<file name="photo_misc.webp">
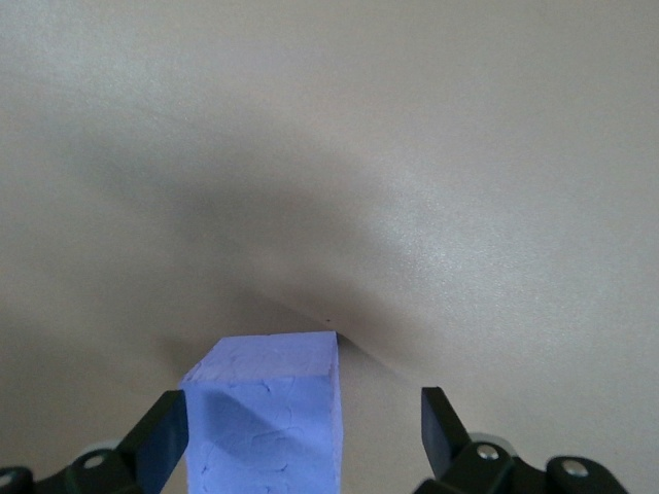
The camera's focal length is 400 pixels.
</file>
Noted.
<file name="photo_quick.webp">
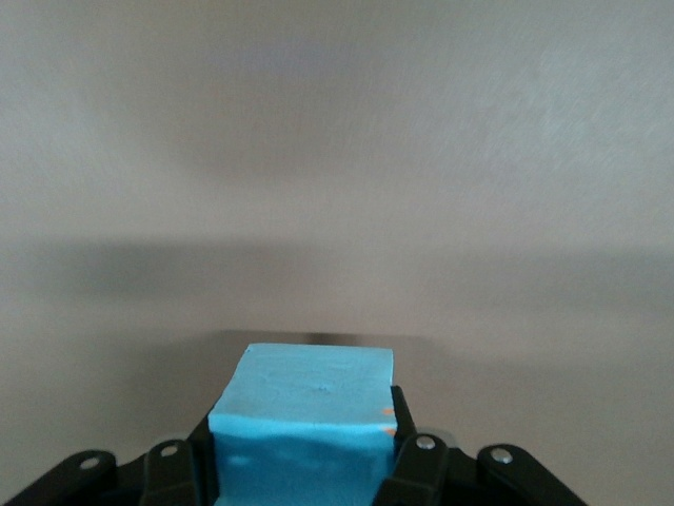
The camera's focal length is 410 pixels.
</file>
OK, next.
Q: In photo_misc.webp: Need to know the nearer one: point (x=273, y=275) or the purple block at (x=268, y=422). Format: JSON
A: {"answer": "purple block at (x=268, y=422)"}
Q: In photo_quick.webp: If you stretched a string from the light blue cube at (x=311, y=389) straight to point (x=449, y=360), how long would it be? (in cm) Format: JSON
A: {"answer_cm": 10.0}
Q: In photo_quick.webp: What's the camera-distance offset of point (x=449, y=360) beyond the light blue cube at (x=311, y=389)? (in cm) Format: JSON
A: {"answer_cm": 7.3}
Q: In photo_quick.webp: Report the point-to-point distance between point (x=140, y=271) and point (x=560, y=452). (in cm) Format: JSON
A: {"answer_cm": 24.5}
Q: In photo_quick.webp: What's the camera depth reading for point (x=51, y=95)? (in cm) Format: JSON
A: {"answer_cm": 20.0}
